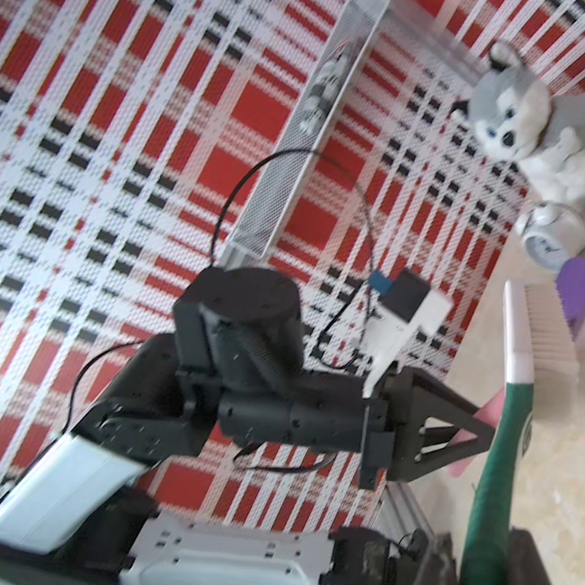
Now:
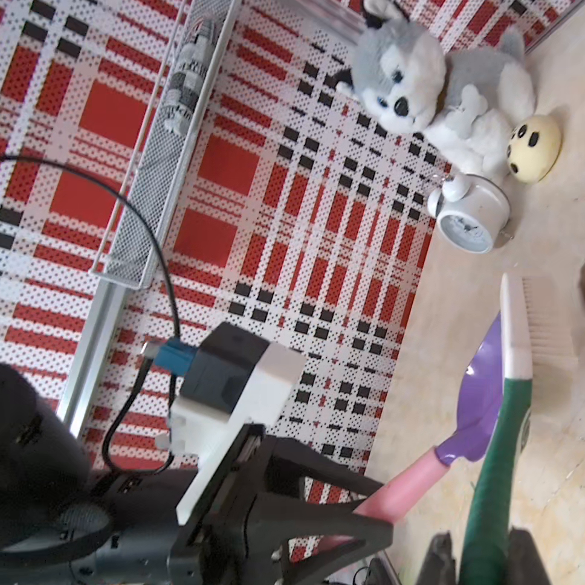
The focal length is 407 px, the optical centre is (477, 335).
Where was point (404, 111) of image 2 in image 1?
[509, 142]
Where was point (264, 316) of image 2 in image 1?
[348, 298]
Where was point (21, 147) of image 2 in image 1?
[185, 128]
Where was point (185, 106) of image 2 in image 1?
[322, 111]
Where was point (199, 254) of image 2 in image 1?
[304, 236]
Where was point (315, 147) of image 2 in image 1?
[412, 158]
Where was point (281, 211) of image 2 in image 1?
[376, 210]
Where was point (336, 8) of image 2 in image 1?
[450, 41]
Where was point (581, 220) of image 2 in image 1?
out of view
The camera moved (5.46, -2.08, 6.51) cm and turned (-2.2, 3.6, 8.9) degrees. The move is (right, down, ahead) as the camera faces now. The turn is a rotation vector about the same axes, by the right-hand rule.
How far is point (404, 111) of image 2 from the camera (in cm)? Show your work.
Match in image 1: (509, 142)
Lens distortion: small, but non-square pixels can throw off triangulation
Estimated depth ≈ 46.1 cm
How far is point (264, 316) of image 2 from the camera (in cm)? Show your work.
Match in image 1: (348, 298)
Lens distortion: small
With the camera's turn undone = (348, 298) rotated by (2.2, -3.6, -8.9) degrees = (313, 304)
Shift in x = 313 - 264 = 49 px
Pixels from centre = 313 - 477 = -164 px
Depth = (focal length * move right - pixels from centre * move ahead) / shift = (407 * 5.46 - (-164) * 6.51) / 49 = (2222.22 - (-1067.64)) / 49 = 3289.86 / 49 = 67.1 cm
